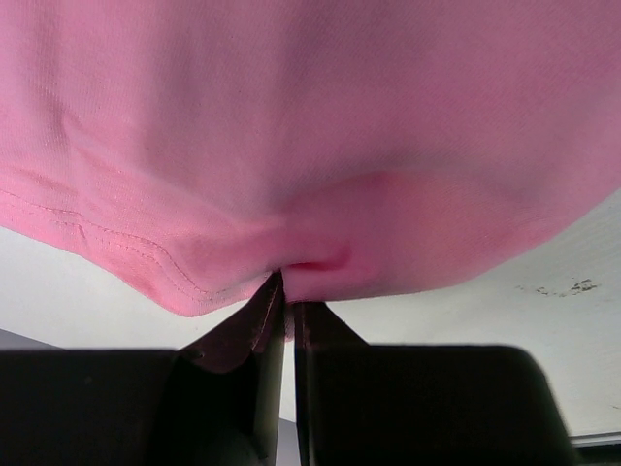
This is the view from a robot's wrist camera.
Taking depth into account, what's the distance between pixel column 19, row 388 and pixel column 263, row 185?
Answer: 78 mm
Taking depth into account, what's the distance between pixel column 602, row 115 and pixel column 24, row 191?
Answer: 167 mm
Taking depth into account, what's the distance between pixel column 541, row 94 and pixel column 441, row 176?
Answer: 27 mm
